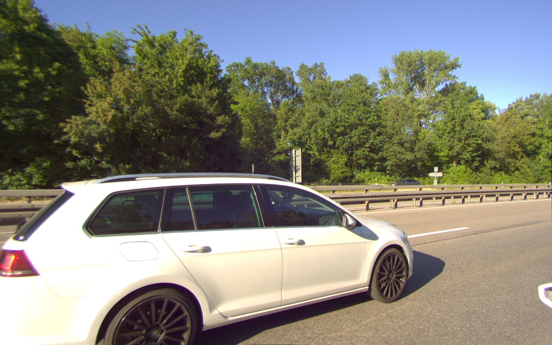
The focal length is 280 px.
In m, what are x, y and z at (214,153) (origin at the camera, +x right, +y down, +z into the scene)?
(-5.82, -1.87, 25.77)

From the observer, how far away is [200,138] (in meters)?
23.7

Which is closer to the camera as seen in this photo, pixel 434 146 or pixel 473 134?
pixel 473 134

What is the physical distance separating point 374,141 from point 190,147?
3613 centimetres

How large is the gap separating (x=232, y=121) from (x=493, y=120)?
2360 inches

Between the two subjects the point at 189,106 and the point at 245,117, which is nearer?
the point at 189,106

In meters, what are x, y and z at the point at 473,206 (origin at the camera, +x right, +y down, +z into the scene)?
(8.84, 1.41, 12.83)

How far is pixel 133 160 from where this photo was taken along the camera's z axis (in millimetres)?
22251

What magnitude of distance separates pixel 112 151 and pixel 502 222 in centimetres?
2328

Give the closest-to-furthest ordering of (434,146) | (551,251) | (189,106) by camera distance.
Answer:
(551,251) < (189,106) < (434,146)

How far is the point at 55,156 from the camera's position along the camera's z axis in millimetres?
20164

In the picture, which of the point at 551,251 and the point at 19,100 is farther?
the point at 19,100

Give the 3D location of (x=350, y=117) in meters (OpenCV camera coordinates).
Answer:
(12.09, -9.26, 47.46)

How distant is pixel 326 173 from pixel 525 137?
4970cm

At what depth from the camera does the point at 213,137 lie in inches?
925

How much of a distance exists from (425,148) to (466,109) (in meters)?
12.9

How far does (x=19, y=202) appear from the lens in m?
1.85

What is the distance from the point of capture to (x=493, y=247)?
582cm

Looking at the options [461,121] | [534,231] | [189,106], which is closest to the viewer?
[534,231]

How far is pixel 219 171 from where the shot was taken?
31.2 m

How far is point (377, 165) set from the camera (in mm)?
51008

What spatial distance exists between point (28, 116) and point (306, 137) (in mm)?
43046

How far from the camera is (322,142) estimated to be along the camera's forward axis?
53034mm
